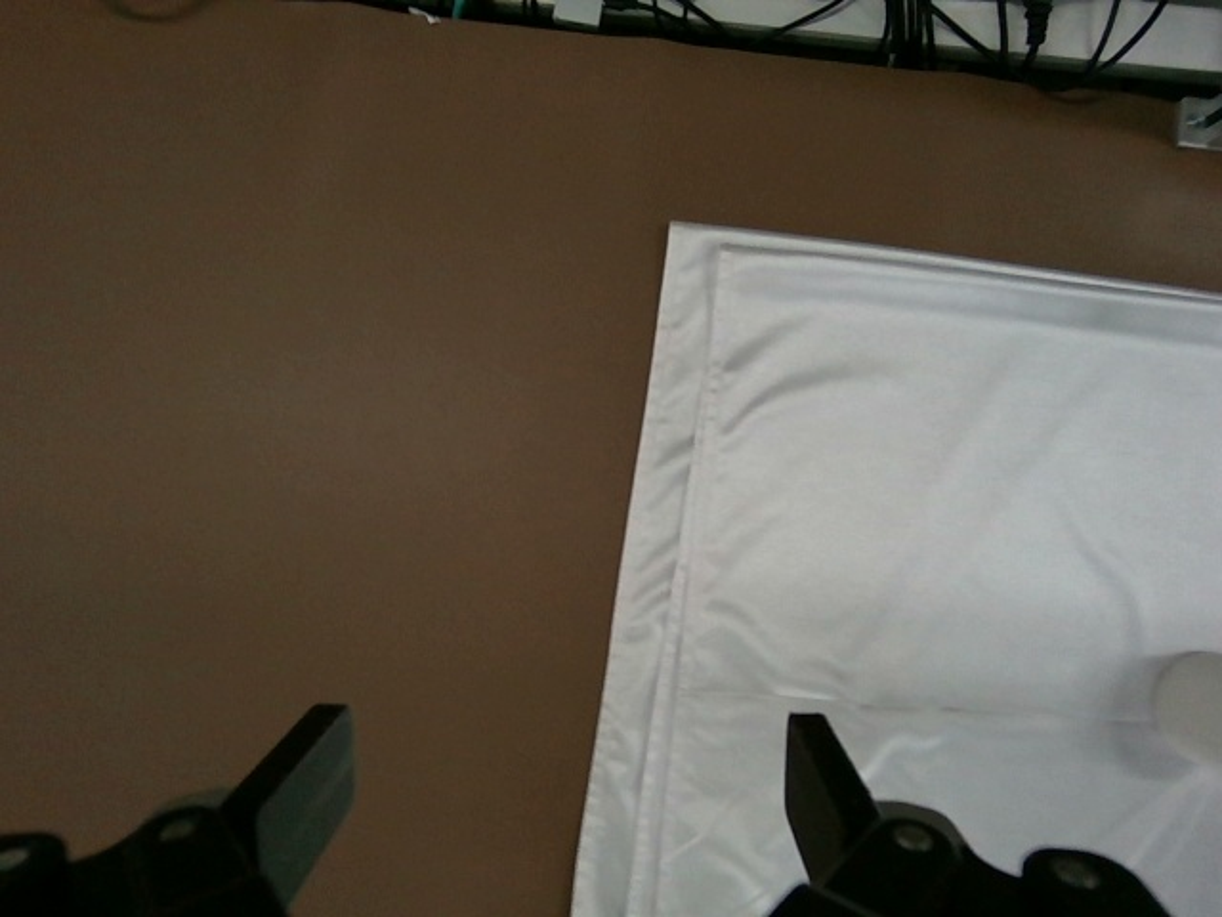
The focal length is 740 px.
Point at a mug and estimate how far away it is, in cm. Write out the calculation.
Position in the image: (1188, 698)
Opposite edges: (1186, 654), (1186, 757)
Apparent size = 757 − 654 = 103 px
Actual size ≈ 7.8 cm
Distance = focal length × actual size / apparent size = 740 × 7.8 / 103 = 56.0 cm
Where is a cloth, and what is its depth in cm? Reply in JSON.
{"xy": [917, 537], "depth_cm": 59.2}
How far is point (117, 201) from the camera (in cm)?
60.7
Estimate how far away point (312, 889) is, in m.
0.585
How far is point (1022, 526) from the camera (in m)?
0.592
